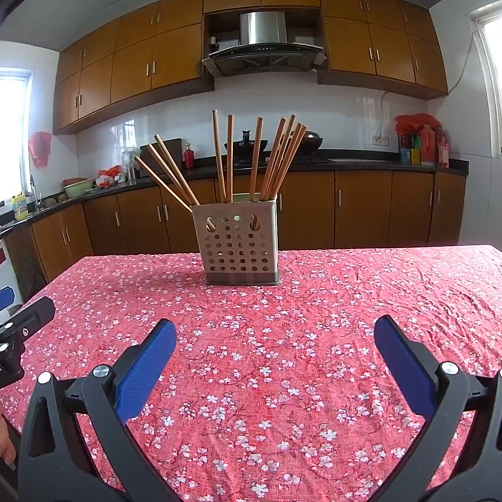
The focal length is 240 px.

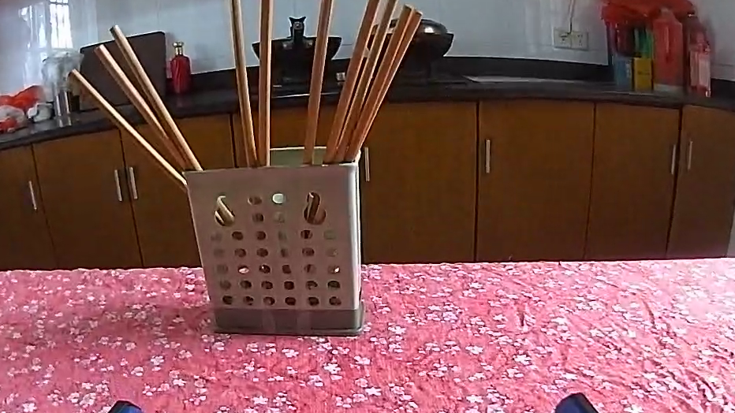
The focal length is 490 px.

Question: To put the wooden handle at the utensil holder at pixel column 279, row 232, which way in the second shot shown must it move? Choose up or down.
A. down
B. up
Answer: A

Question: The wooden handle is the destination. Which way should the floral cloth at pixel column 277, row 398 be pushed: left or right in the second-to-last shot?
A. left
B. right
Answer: A

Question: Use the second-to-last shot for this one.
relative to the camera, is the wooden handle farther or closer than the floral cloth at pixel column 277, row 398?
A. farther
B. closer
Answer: A

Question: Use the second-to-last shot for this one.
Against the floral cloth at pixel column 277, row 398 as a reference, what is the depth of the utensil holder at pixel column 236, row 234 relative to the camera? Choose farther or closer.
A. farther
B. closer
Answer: A

